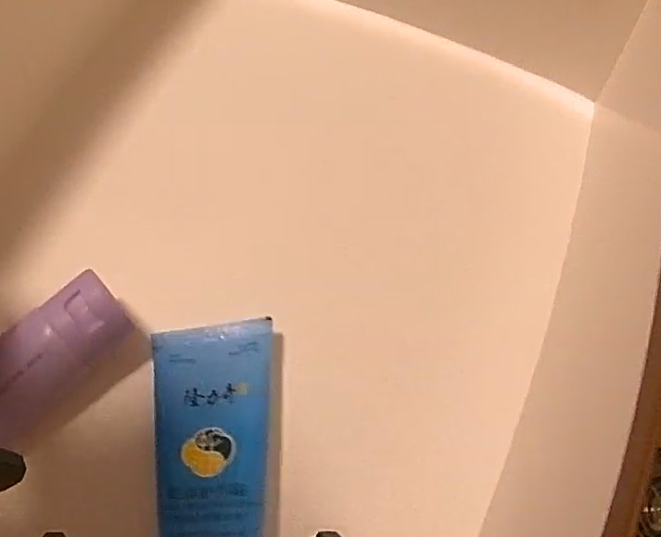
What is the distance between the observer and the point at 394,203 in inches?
11.21

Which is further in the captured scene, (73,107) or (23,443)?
(73,107)

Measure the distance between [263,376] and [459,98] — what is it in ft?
0.546

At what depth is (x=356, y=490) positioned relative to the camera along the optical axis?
0.227 meters

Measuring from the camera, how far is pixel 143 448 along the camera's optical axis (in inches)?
8.85

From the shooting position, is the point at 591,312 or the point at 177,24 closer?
the point at 591,312

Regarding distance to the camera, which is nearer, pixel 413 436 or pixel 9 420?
pixel 9 420

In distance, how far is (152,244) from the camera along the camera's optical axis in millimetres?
263

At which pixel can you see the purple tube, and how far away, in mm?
(37, 369), 214 mm

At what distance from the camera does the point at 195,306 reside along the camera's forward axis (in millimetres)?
252

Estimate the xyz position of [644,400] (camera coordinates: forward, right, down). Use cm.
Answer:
(14.1, 7.1, 2.6)

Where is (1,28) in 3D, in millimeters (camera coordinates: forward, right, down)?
(235, -120, -97)

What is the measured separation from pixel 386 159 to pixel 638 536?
1.364 feet

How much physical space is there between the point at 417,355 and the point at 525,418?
4.6cm

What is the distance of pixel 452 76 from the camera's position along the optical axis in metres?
0.323

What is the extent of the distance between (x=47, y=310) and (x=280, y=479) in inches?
3.88

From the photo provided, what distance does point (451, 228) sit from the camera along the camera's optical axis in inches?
11.11

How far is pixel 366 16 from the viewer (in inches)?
13.28

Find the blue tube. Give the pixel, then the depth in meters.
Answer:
[209, 481], 0.208 meters
